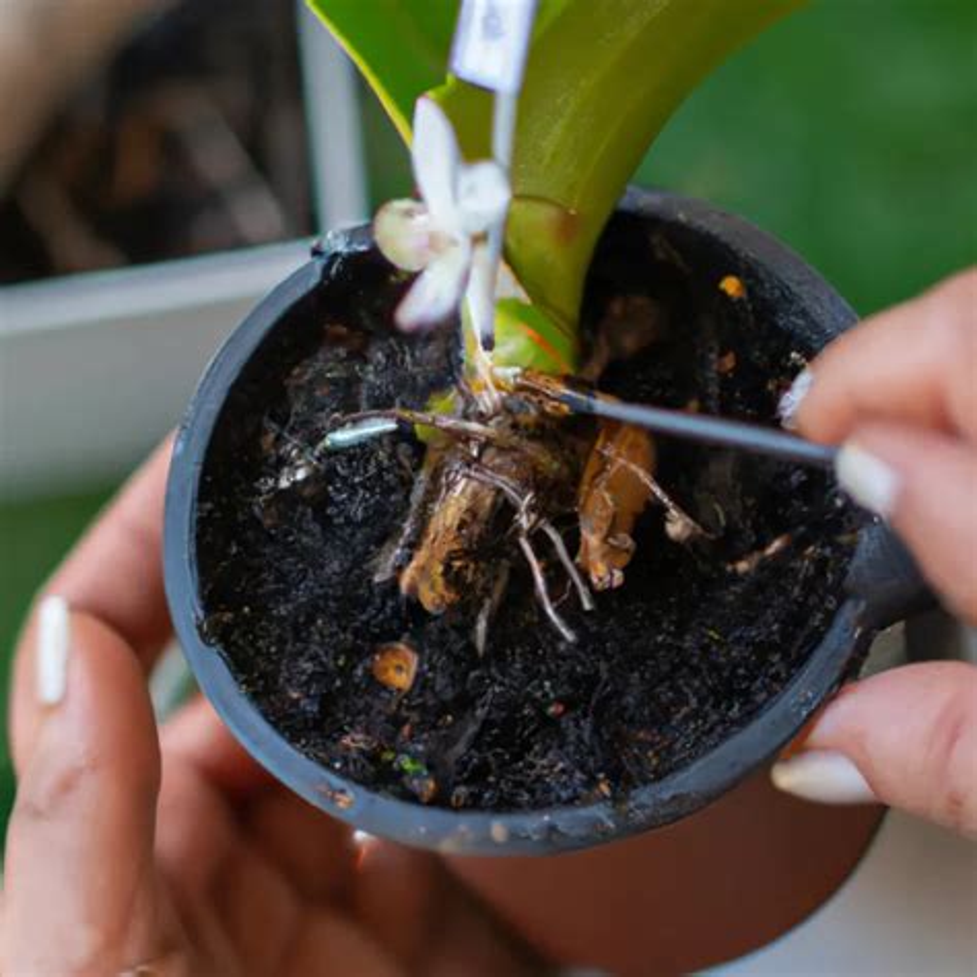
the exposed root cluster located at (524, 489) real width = 5 centimetres.
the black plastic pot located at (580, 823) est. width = 10 centimetres.
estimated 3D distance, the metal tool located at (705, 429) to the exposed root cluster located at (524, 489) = 4 centimetres.
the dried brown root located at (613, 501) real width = 1 centimetre.
